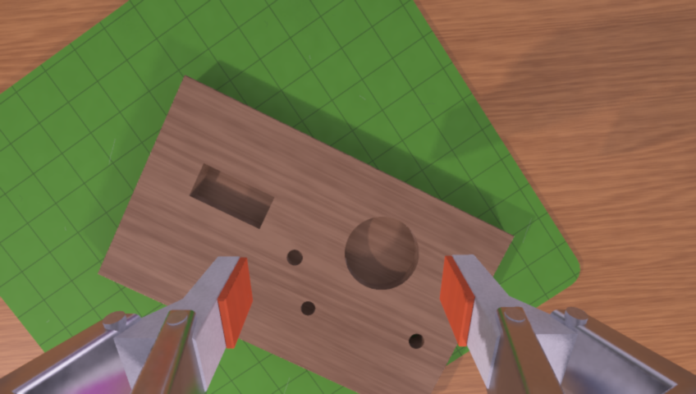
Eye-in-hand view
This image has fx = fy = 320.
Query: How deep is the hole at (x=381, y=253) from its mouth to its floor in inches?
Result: 0.4in
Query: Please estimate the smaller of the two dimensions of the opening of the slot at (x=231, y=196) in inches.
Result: 0.7in
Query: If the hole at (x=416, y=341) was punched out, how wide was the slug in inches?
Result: 0.3in
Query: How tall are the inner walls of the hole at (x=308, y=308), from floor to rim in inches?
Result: 0.2in
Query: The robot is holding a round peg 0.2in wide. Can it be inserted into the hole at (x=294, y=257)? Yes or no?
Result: yes
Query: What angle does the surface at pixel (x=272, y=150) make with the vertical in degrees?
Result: 90 deg
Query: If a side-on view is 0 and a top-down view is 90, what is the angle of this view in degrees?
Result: 86 deg
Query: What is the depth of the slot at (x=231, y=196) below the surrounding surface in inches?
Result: 0.3in
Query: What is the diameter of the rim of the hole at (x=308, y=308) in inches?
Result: 0.3in
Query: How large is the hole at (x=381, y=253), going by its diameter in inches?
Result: 1.5in
